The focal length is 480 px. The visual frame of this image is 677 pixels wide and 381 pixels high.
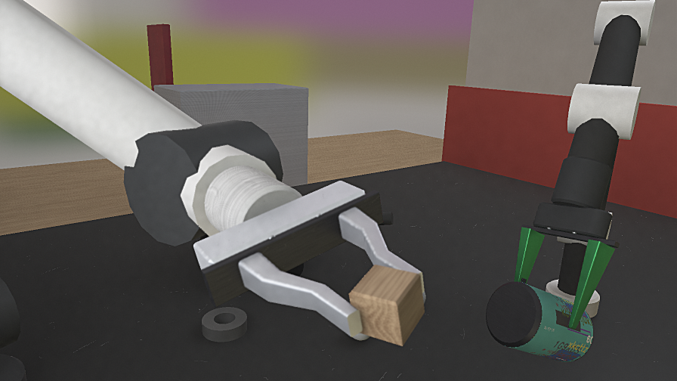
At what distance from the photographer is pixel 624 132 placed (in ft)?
1.864

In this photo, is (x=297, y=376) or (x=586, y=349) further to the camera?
(x=297, y=376)

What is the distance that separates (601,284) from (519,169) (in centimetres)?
81.2

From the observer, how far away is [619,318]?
2.617 ft

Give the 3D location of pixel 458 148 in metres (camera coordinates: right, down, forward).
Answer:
(0.468, -0.164, 1.873)

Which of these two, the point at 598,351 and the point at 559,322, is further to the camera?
the point at 598,351

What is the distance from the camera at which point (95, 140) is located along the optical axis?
39.6cm

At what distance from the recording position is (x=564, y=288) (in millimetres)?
803

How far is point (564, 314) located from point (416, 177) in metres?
1.146

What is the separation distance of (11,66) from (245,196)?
23.5 cm

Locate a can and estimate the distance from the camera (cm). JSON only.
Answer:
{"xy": [537, 323], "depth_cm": 51.4}

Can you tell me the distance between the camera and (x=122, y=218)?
118.2cm

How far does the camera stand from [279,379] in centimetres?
62.3

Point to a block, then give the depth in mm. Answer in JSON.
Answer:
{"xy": [388, 303], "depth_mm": 214}

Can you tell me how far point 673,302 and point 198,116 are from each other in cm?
173.7

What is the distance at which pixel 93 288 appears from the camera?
2.760ft

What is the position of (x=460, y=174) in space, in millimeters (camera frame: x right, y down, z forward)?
(441, -59, 1733)

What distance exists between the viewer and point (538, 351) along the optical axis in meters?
0.542

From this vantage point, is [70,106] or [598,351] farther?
[598,351]
